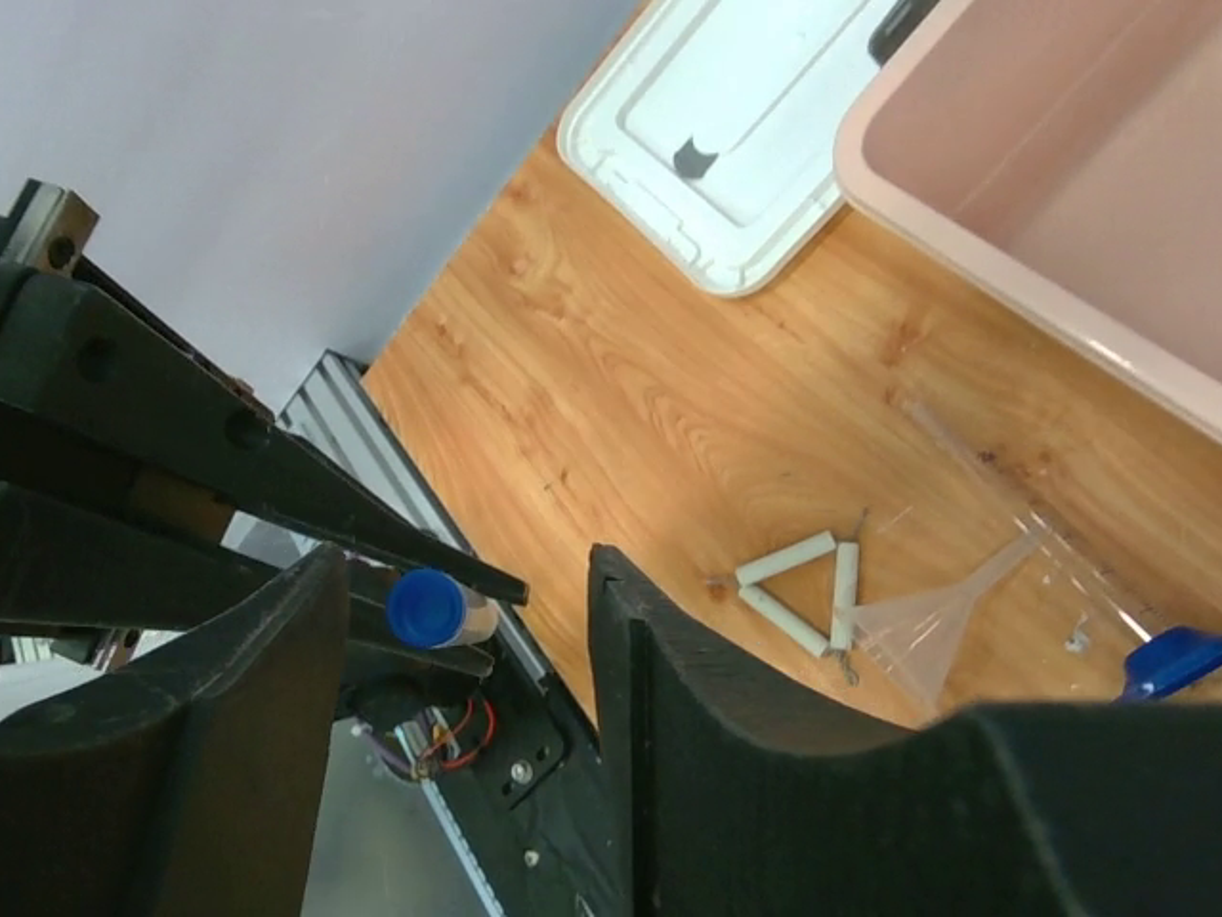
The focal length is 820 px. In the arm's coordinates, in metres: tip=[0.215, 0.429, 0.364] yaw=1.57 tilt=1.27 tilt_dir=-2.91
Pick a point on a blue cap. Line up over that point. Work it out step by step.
Blue cap: pixel (424, 608)
Going straight down, the gripper lands at: (891, 664)
Error right in the picture ~ -0.023 m
Error up in the picture ~ -0.005 m, ignoring height (the point only appears above the landing spot because of the viewpoint)
Picture right, in the arm's axes = (cos(yaw), sin(yaw)) = (cos(1.57), sin(1.57)) = (0.001, 1.000)
Picture up, in the arm's axes = (-sin(yaw), cos(yaw)) = (-1.000, 0.001)
Move = error right * picture right + error up * picture up = -0.023 * (0.001, 1.000) + (-0.005) * (-1.000, 0.001) = (0.005, -0.023) m
New position = tip + move = (0.215, 0.429) + (0.005, -0.023) = (0.220, 0.406) m
Length of the move = sqrt(0.005**2 + (-0.023)**2) = 0.024 m
Already lined up (within 0.02 m)? 0.024 >= 0.02, so no
